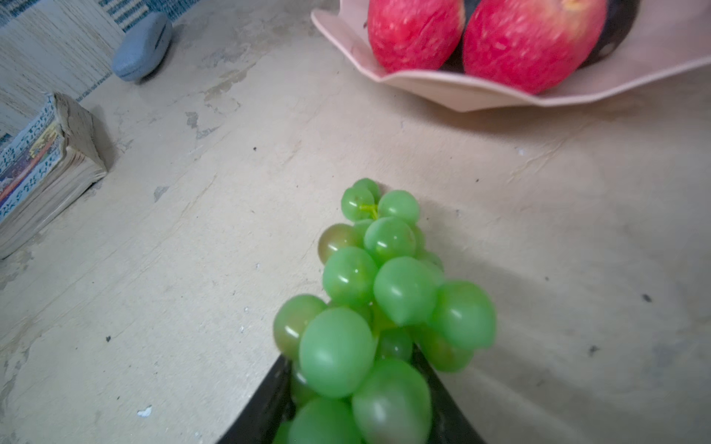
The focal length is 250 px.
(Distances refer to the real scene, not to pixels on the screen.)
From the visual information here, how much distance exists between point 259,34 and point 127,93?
0.221 metres

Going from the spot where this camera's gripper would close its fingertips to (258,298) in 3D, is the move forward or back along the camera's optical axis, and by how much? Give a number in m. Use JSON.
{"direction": "forward", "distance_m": 0.059}

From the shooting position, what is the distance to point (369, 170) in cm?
17.6

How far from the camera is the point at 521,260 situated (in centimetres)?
12.3

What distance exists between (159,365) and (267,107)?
8.46 inches

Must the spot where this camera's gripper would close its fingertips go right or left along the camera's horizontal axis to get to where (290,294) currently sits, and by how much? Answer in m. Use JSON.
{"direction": "left", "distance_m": 0.036}

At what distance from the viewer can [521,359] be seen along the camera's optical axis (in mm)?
106

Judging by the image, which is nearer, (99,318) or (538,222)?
(538,222)

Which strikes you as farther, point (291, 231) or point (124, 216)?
point (124, 216)

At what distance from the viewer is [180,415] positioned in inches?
5.28

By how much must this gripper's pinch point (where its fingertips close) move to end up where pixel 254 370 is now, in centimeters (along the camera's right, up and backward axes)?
(-5.1, -2.6, -4.0)

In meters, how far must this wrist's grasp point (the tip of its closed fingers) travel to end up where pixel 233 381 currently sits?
0.081

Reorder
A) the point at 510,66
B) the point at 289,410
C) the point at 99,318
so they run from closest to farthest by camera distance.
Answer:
the point at 289,410 < the point at 510,66 < the point at 99,318

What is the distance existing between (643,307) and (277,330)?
145mm

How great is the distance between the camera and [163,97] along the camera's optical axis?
33.1 cm

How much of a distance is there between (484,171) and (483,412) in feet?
0.376

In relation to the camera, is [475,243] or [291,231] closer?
[475,243]

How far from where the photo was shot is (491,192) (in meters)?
0.143

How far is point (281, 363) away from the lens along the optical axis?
3.18 inches

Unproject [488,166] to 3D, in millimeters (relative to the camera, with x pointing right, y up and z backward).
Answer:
(83, 29, -150)

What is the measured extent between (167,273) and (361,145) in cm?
17.0

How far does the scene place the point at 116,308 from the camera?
0.600 ft

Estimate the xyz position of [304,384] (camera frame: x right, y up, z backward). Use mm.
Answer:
(-14, -47, -75)

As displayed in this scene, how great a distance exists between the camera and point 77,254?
22.6cm

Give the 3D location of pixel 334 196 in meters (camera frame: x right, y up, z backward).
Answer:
(-0.012, 0.014, -0.174)

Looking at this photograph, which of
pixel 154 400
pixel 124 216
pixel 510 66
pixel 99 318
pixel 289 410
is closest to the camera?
pixel 289 410

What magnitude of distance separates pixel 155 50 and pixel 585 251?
542 mm
